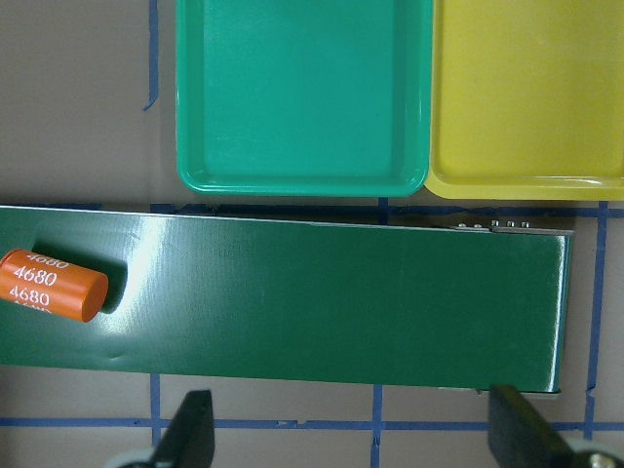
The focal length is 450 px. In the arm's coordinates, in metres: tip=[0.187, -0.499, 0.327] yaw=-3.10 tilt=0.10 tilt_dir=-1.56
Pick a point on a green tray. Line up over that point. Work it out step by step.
Green tray: at (304, 95)
Spot straight below the gripper: (327, 294)
Gap right in the picture ~ -0.018 m
Gap up in the picture ~ 0.199 m
Picture right, in the arm's axes = (cos(yaw), sin(yaw)) = (cos(-3.10), sin(-3.10)) = (-0.999, -0.042)
Picture up, in the arm's axes = (-sin(yaw), cos(yaw)) = (0.042, -0.999)
Move = gap right * picture right + gap up * picture up = -0.018 * (-0.999, -0.042) + 0.199 * (0.042, -0.999) = (0.026, -0.198) m
Target = tip + move = (0.187, -0.499) + (0.026, -0.198) = (0.213, -0.697) m
Distance to move = sqrt(0.026**2 + (-0.198)**2) = 0.200 m
Already lined up (within 0.02 m)? 0.200 >= 0.02, so no
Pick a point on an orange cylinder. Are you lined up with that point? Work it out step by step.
Orange cylinder: at (37, 282)
Spot straight below the gripper: (327, 294)
Gap right in the picture ~ -0.254 m
Gap up in the picture ~ 0.020 m
Picture right, in the arm's axes = (cos(yaw), sin(yaw)) = (cos(-3.10), sin(-3.10)) = (-0.999, -0.042)
Picture up, in the arm's axes = (-sin(yaw), cos(yaw)) = (0.042, -0.999)
Move = gap right * picture right + gap up * picture up = -0.254 * (-0.999, -0.042) + 0.020 * (0.042, -0.999) = (0.255, -0.009) m
Target = tip + move = (0.187, -0.499) + (0.255, -0.009) = (0.442, -0.508) m
Distance to move = sqrt(0.255**2 + (-0.009)**2) = 0.255 m
Lined up (within 0.02 m)? 0.255 >= 0.02, so no
